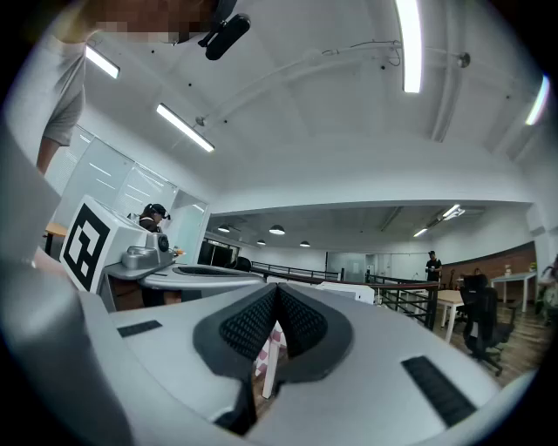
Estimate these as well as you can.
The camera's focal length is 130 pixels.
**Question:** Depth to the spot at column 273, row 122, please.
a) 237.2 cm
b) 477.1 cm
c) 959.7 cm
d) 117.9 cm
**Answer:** a

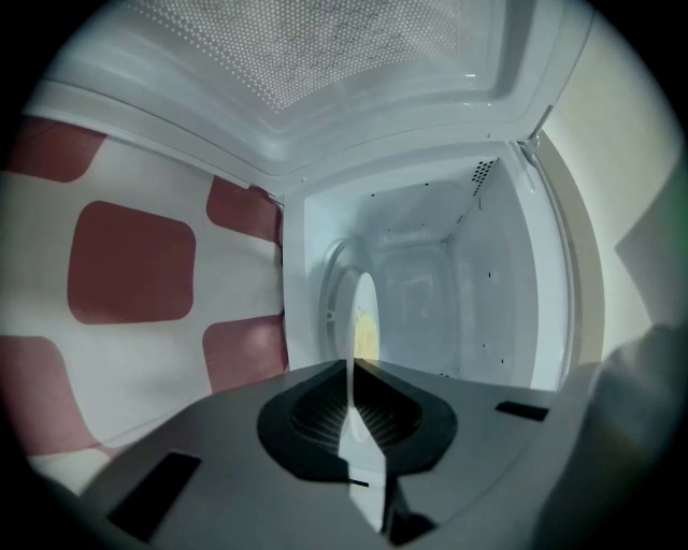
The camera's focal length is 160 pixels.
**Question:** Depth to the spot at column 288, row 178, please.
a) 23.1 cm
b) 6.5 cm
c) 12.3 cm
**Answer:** c

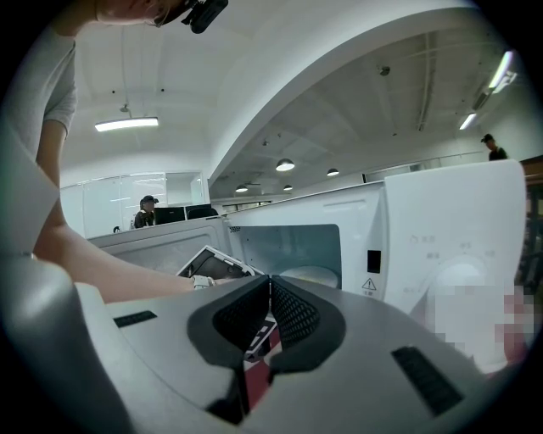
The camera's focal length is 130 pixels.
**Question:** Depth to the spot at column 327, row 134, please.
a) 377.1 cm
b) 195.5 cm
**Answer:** a

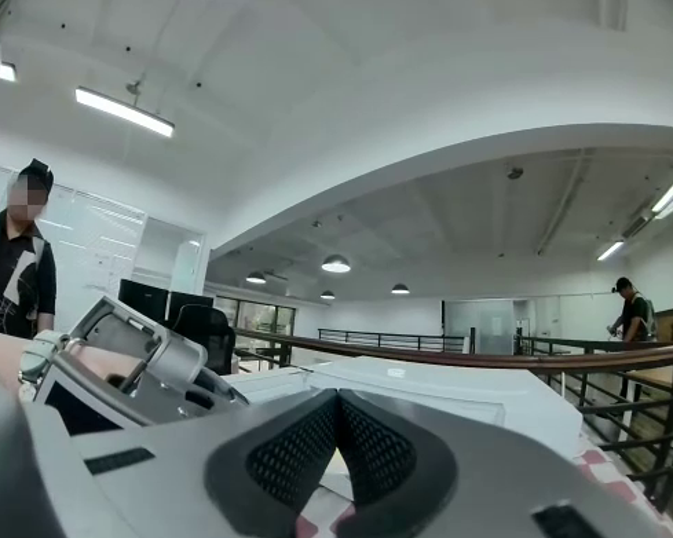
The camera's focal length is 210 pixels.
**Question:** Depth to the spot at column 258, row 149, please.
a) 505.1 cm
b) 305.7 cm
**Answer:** b

